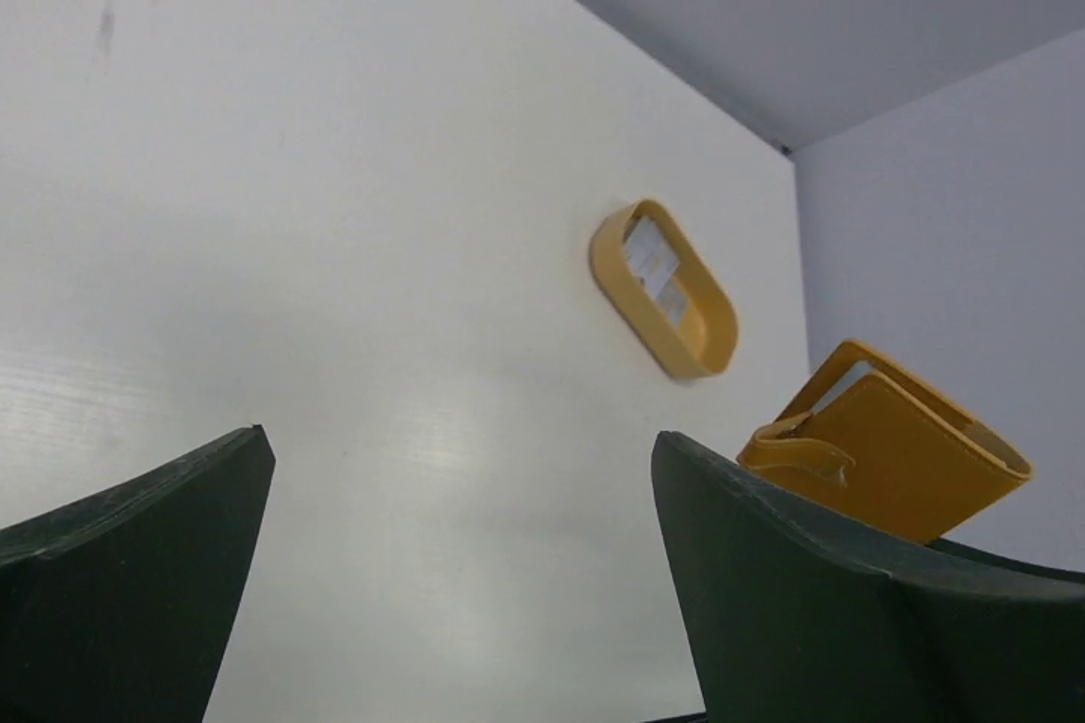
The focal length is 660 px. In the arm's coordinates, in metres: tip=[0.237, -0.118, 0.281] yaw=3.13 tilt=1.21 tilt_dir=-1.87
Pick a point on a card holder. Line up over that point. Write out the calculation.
Card holder: at (871, 445)
Where the gripper would land: (180, 484)
Gap right in the picture: about 0.206 m
Gap up in the picture: about 0.012 m
Picture right, in the arm's axes = (cos(yaw), sin(yaw)) = (cos(3.13), sin(3.13)) = (-1.000, 0.012)
Picture up, in the arm's axes = (-sin(yaw), cos(yaw)) = (-0.012, -1.000)
Move = gap right * picture right + gap up * picture up = 0.206 * (-1.000, 0.012) + 0.012 * (-0.012, -1.000) = (-0.206, -0.010) m
New position = tip + move = (0.237, -0.118) + (-0.206, -0.010) = (0.031, -0.128) m
Length of the move = sqrt((-0.206)^2 + (-0.010)^2) = 0.206 m
Lined up before the move (within 0.02 m)? 0.206 >= 0.02, so no
